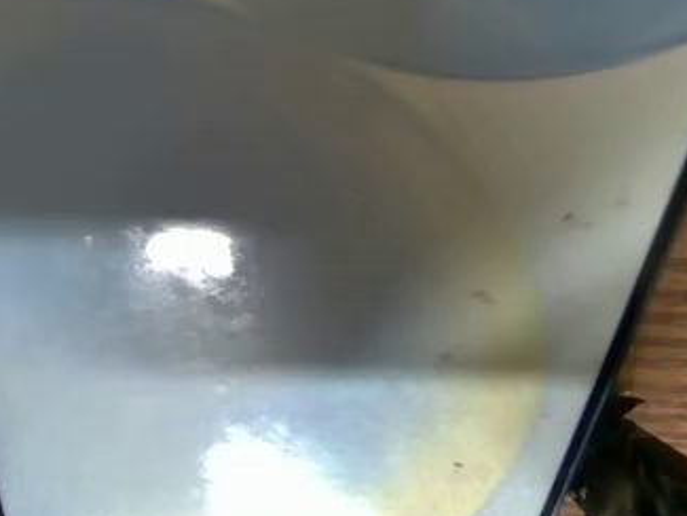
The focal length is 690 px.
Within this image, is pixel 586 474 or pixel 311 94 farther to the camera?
pixel 586 474

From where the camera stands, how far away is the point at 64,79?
6.0 centimetres

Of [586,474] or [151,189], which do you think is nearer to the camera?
[151,189]

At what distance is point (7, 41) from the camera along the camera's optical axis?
0.189 feet

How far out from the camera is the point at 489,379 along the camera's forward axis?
8.5 cm

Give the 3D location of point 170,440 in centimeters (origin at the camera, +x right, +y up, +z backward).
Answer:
(-2.2, -2.3, -8.6)

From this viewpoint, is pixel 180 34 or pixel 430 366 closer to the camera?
pixel 180 34

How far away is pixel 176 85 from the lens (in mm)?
61

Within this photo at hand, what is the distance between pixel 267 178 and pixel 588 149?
0.104 ft

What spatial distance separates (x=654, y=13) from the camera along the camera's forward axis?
0.063 meters

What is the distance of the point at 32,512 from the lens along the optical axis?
0.298ft

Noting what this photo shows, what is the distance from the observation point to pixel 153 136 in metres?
0.064

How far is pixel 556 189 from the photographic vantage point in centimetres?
7.2

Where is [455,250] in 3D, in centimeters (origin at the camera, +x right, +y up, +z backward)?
(1.2, 0.1, -7.5)

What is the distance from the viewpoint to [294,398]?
8.4 centimetres

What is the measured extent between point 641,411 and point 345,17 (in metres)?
0.070

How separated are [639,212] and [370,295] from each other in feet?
0.096

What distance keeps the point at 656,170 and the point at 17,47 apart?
0.207 ft

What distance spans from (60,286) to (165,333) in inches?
0.50

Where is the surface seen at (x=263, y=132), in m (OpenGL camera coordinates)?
(-0.008, 0.012, -0.065)

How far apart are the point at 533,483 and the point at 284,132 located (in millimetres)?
60
